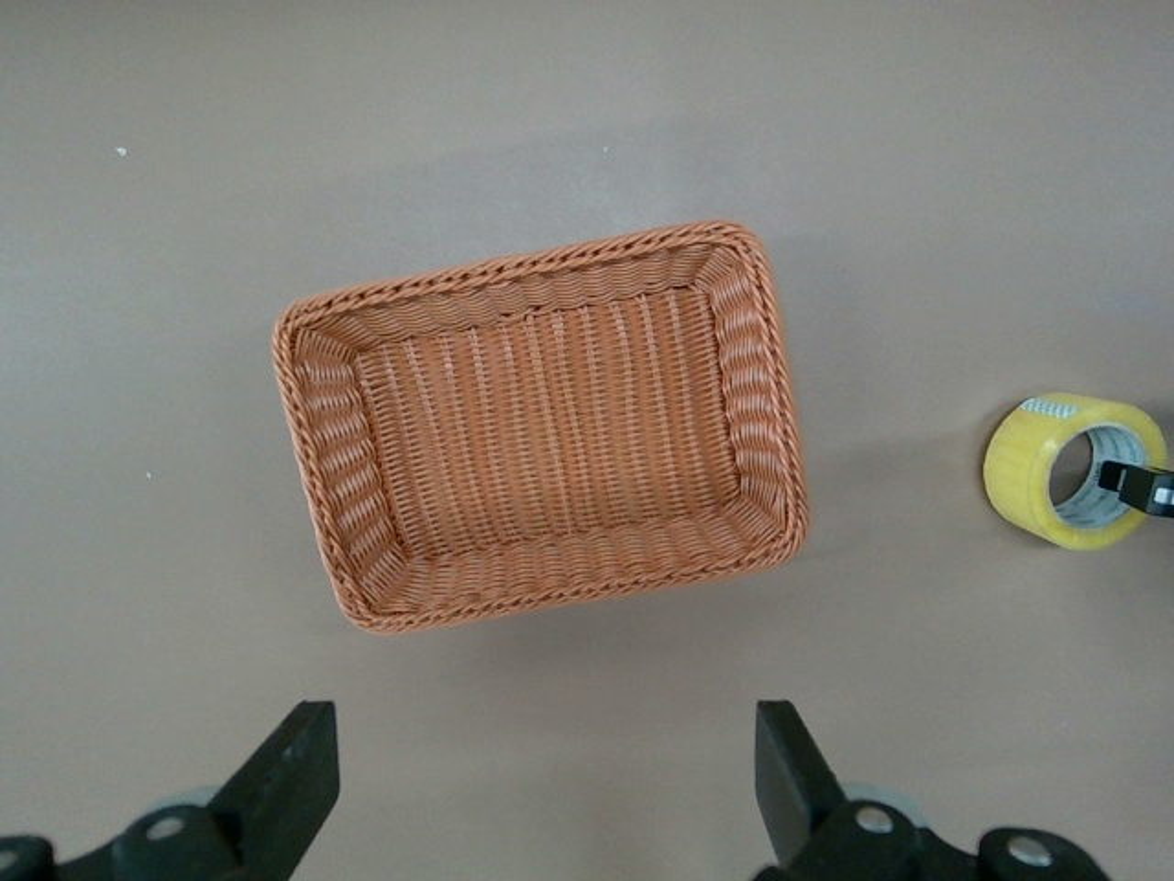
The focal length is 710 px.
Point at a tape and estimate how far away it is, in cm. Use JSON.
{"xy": [1094, 518], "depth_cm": 52.8}
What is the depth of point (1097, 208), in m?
0.523
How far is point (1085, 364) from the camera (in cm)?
54.3
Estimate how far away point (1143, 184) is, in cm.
52.1
